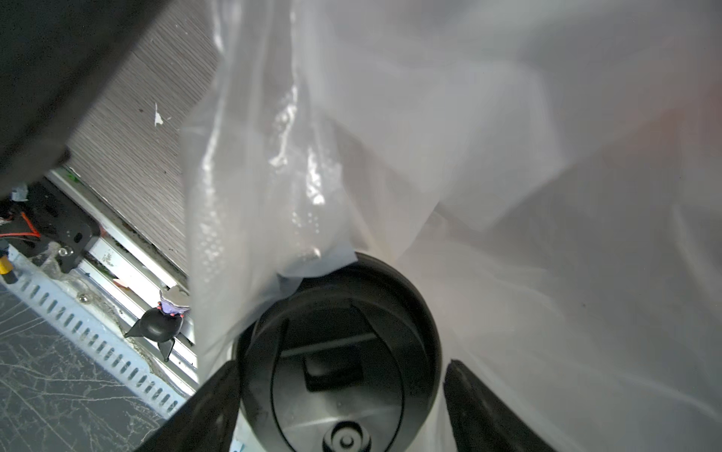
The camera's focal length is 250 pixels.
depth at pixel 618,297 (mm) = 276
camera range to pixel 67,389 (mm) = 284
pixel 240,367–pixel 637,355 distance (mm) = 421
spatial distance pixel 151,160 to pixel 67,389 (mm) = 262
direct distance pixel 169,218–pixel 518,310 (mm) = 388
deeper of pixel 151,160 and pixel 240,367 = pixel 151,160
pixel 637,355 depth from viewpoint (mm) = 284
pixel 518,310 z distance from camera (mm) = 279
